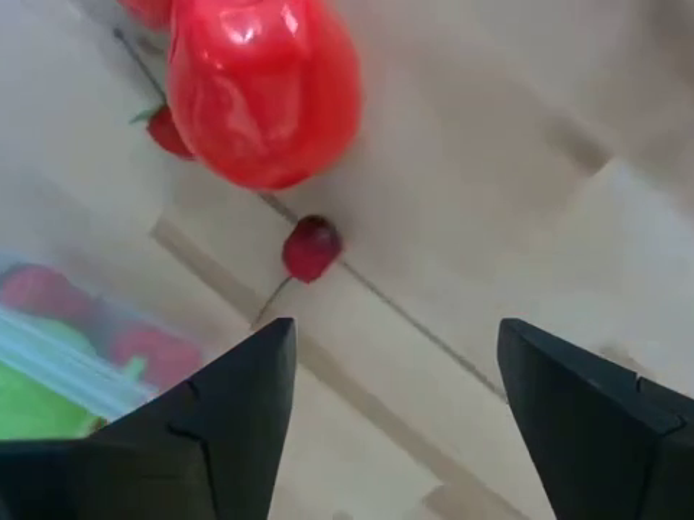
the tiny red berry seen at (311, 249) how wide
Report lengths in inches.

0.9 in

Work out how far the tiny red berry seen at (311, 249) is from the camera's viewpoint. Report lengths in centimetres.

15.8 cm

